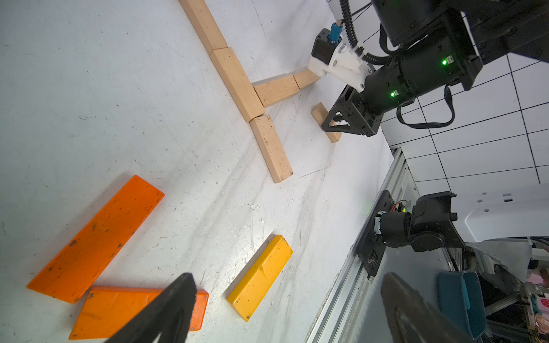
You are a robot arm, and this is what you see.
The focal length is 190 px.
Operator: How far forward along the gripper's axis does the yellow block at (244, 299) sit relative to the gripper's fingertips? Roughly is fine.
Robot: approx. 6 cm
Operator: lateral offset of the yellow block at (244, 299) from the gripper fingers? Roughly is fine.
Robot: 4 cm to the left
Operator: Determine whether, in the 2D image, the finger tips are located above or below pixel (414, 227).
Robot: below
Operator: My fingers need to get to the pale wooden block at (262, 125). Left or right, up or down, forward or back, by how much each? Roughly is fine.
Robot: 3 cm to the left, then 2 cm up, then 20 cm forward
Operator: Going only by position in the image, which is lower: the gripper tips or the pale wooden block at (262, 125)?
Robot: the gripper tips
